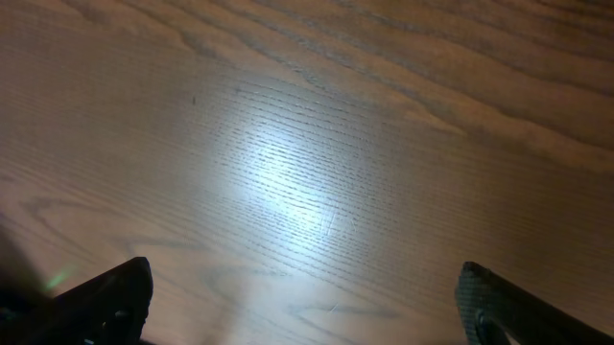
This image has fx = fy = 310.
Is the surface at x=27, y=251 set back farther from the camera than the surface at x=351, y=115?
a. Yes
b. No
Answer: a
Give an estimate of the distance between the surface at x=27, y=251 and the surface at x=351, y=115.
a. 73 cm
b. 220 cm
c. 127 cm
d. 42 cm
Answer: d
State how much farther from the camera the surface at x=46, y=202 is than the surface at x=591, y=225.
a. 11 cm
b. 3 cm
c. 22 cm
d. 6 cm
Answer: a
